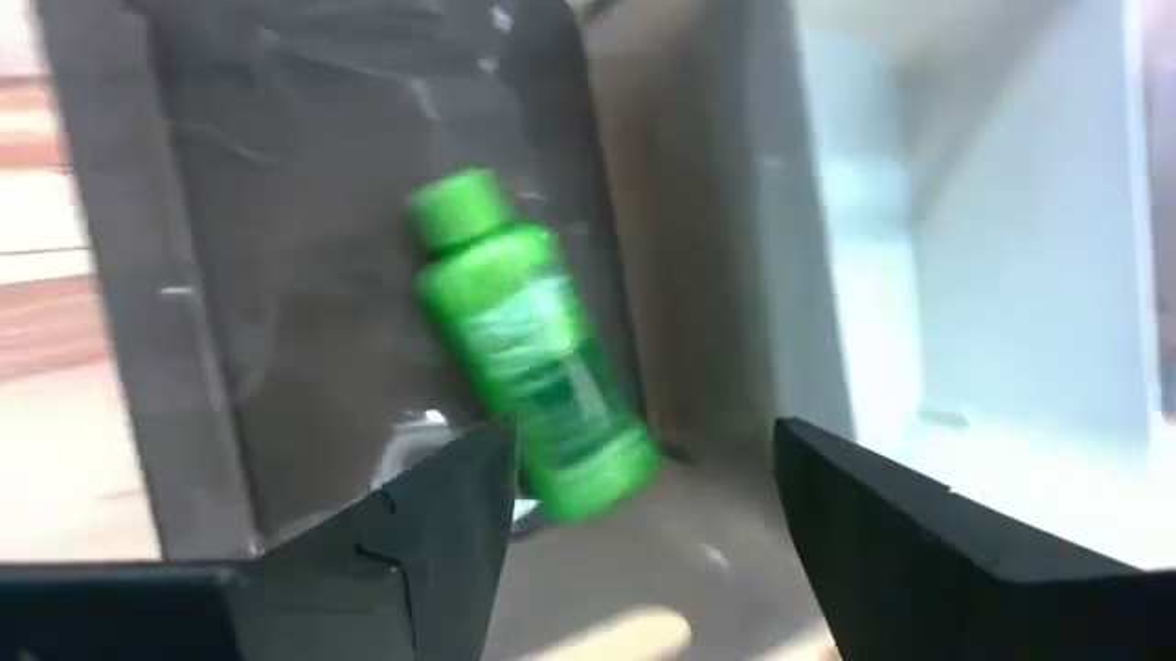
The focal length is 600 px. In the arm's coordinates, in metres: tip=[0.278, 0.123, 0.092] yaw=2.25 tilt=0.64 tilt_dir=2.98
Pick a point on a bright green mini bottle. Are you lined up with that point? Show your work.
Bright green mini bottle: pixel (533, 397)
Going straight down, the gripper lands at: (535, 420)
Gap right in the image ≈ -0.001 m
Gap up in the image ≈ 0.006 m
Image right, in the arm's axes = (cos(yaw), sin(yaw)) = (cos(2.25), sin(2.25)) = (-0.628, 0.778)
Image up, in the arm's axes = (-sin(yaw), cos(yaw)) = (-0.778, -0.628)
Move = gap right × image right + gap up × image up = -0.001 × (-0.628, 0.778) + 0.006 × (-0.778, -0.628) = (-0.004, -0.005) m
Target = tip + move = (0.278, 0.123) + (-0.004, -0.005) = (0.274, 0.118) m
Length of the move = √((-0.004)² + (-0.005)²) = 0.006 m
Lined up (within 0.02 m)? 0.006 < 0.02, so yes
